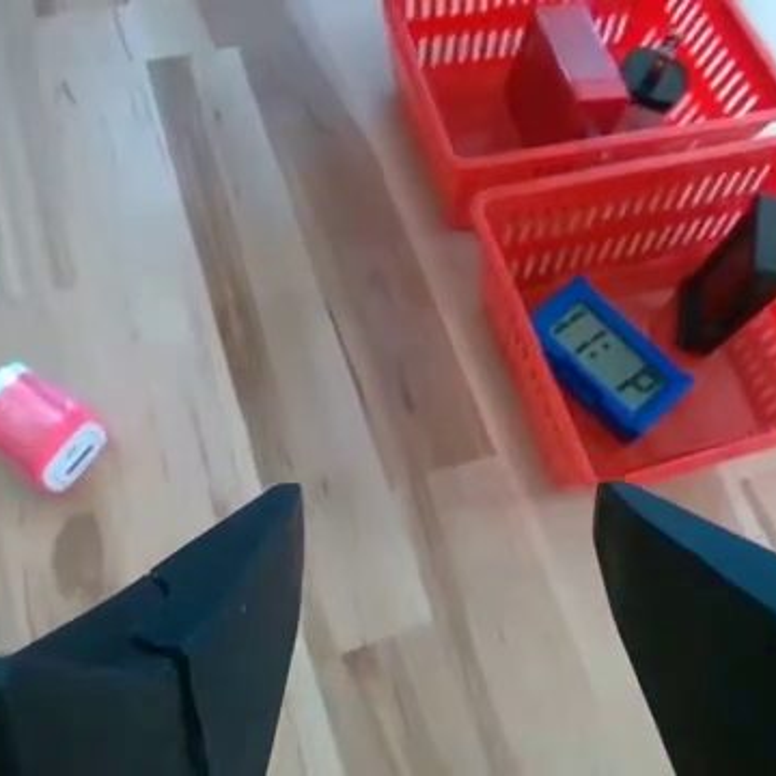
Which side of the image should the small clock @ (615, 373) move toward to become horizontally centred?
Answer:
Left.
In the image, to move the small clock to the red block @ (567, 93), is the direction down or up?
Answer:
Up.
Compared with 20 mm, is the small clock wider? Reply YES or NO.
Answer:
YES.
